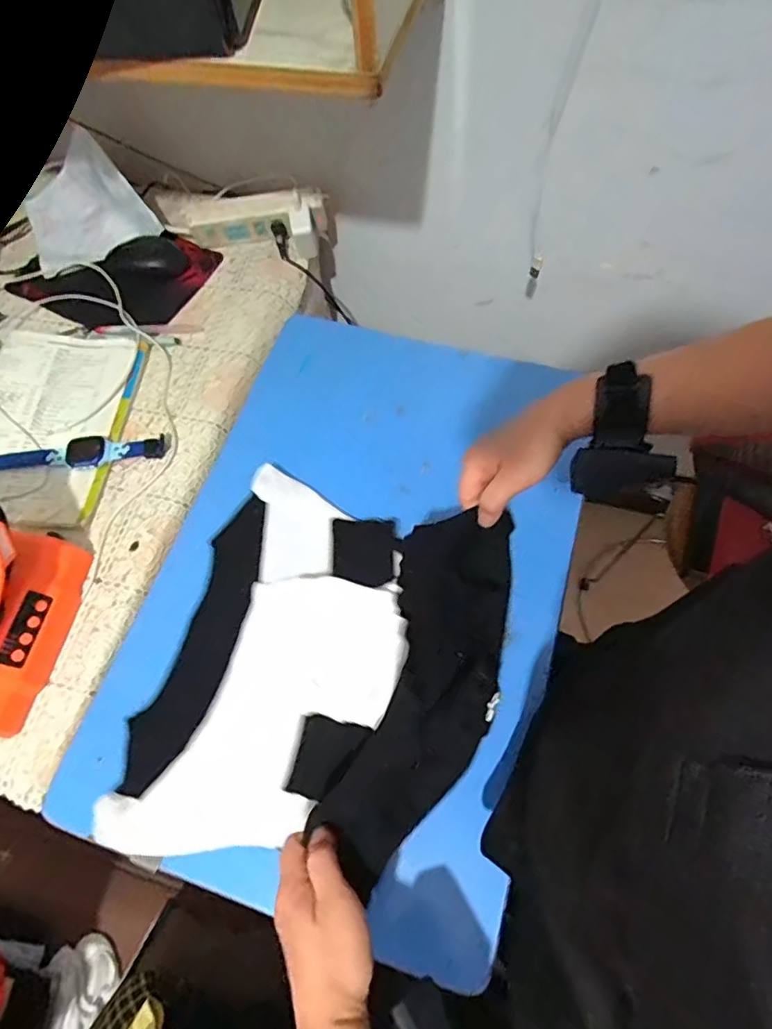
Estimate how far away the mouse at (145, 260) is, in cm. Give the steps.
Edge pixels: (105, 258), (188, 267)
Physical size ≈ 11.7 cm
Size in the image = √((188 − 105)² + (267 − 258)²) = 83 px
Focal length ≈ 550 px
Depth = focal length × physical size ÷ size in the image = 550 × 11.7 ÷ 83 = 77.5 cm
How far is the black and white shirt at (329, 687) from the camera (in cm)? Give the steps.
Edge pixels: (269, 465), (191, 856)
Physical size ≈ 34.2 cm
Size in the image = √((269 − 191)² + (856 − 465)²) = 399 px
Depth = focal length × physical size ÷ size in the image = 550 × 34.2 ÷ 399 = 47.1 cm
